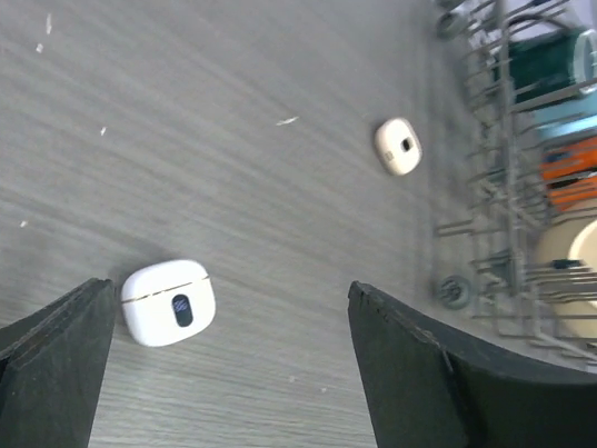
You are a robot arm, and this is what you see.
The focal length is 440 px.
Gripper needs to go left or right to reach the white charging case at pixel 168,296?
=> Left.
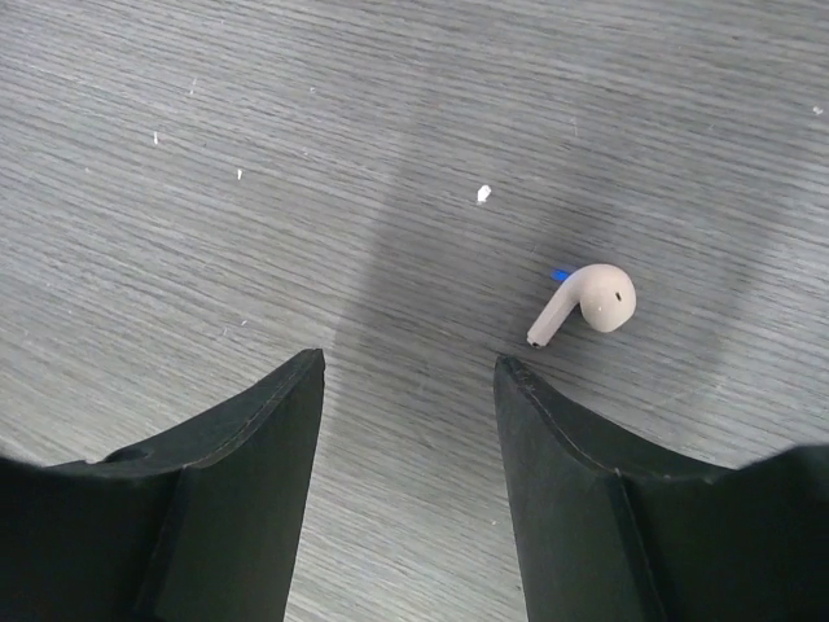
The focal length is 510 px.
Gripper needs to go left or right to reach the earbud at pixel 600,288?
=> Right.
